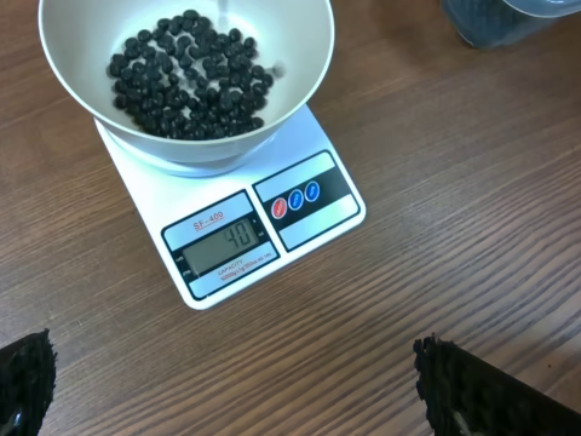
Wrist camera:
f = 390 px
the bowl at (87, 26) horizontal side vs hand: Left.
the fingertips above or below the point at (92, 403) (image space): Above.
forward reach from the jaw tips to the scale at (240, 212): 18.2 cm.
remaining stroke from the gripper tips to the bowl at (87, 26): 20.8 cm.
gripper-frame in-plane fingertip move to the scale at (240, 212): 0.4 cm to the left, 4.6 cm down.
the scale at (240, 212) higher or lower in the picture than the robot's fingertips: Higher.
